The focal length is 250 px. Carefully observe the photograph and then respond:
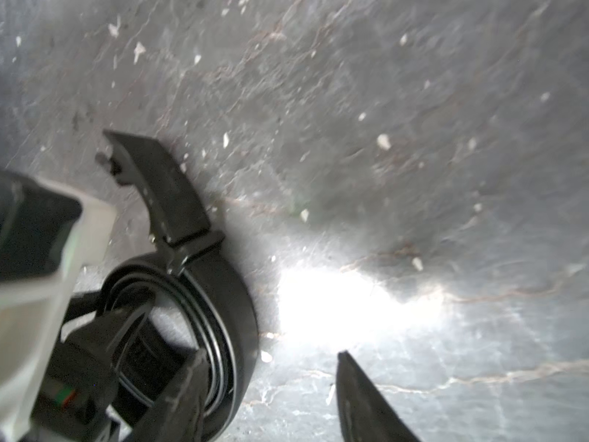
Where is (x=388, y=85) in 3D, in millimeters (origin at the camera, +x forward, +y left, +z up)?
(113, -41, 56)

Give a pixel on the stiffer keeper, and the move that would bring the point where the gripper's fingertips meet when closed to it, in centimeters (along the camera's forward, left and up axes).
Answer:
(193, 240), offset (4.0, 5.0, 4.0)

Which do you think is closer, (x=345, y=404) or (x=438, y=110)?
(x=345, y=404)

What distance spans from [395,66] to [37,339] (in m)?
0.177

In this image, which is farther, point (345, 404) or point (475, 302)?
point (475, 302)

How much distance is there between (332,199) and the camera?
0.131 meters

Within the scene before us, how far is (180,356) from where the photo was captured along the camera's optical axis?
0.197m

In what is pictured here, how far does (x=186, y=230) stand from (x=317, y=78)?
100 mm

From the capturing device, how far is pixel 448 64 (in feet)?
0.345

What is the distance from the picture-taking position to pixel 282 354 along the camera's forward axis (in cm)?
16.3

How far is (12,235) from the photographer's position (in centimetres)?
7.4

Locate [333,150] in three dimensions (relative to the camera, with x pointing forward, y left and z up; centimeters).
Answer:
(12.6, -1.9, 3.3)

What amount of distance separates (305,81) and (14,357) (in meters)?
0.163

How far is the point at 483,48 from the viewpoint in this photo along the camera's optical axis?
10.1 cm

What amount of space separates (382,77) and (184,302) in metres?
0.142

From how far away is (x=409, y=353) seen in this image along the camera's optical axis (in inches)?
5.34

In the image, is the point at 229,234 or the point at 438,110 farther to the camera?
the point at 229,234

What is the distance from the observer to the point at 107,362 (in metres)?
0.116
